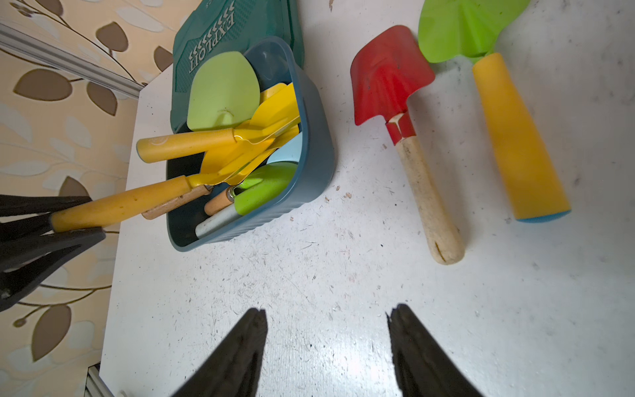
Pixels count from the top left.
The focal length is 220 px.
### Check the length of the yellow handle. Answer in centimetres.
10.0 centimeters

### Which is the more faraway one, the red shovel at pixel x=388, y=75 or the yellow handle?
The red shovel

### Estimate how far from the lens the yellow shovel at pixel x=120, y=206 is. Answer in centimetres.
20.0 centimeters

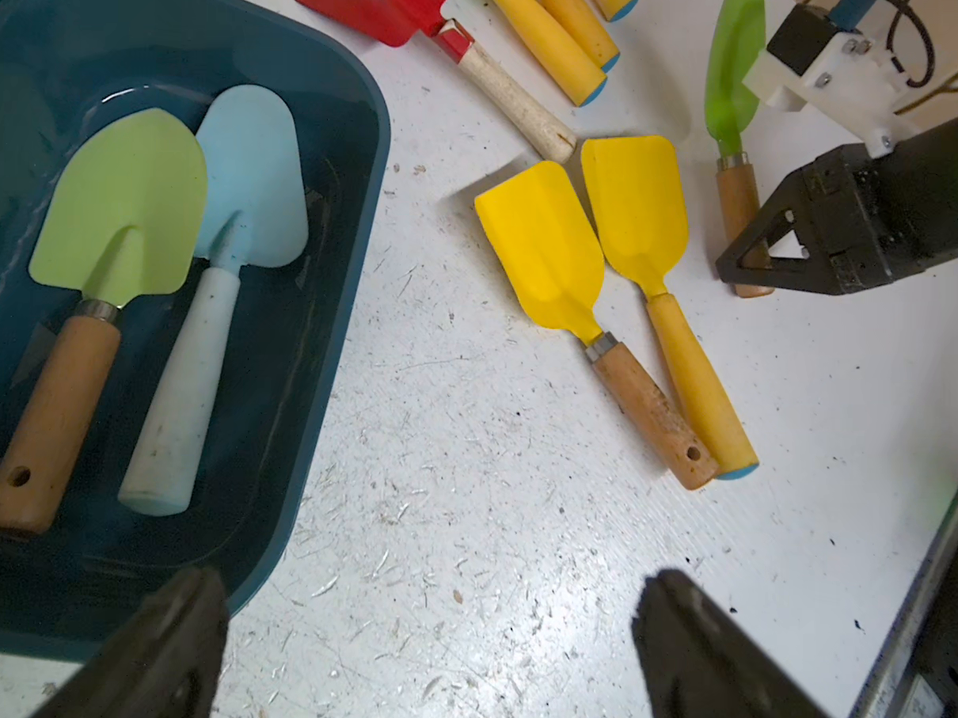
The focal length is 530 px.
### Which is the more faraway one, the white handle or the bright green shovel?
The bright green shovel

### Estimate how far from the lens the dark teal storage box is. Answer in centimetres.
29.0 centimeters

